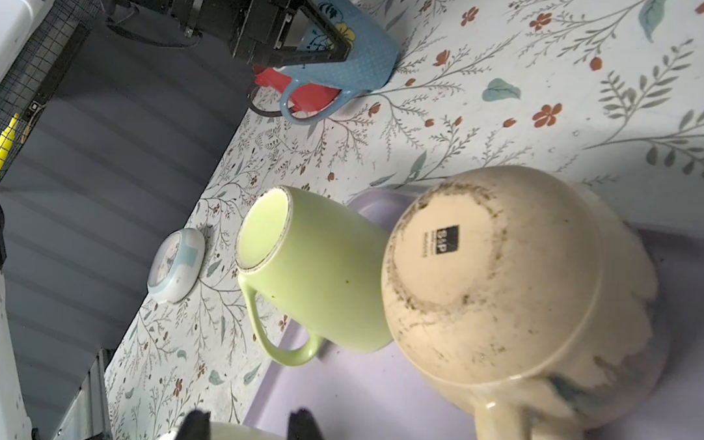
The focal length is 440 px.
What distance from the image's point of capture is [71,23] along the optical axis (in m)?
0.463

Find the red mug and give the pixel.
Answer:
[269,79]

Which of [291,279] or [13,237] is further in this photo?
[13,237]

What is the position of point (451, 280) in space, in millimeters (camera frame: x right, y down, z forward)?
(35, 21, 181)

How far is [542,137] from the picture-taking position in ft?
0.985

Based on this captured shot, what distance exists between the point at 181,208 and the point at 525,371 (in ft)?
2.227

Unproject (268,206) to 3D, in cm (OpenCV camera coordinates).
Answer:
(-5.6, -0.9, 28.0)

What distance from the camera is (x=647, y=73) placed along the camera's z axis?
0.273m

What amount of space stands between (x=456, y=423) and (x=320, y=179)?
256mm

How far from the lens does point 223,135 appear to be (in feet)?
2.490

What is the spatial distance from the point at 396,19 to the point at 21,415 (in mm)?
534

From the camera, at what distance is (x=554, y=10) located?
33.7 cm

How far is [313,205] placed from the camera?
0.270m

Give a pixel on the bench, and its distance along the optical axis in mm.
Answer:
(660,25), 281 mm

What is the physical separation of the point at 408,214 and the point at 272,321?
238 mm

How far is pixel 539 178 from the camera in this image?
19.0cm

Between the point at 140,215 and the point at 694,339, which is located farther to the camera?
the point at 140,215

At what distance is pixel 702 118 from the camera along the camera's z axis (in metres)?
0.246

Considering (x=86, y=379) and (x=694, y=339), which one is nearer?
(x=694, y=339)

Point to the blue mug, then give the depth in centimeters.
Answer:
(376, 53), 41.7 centimeters
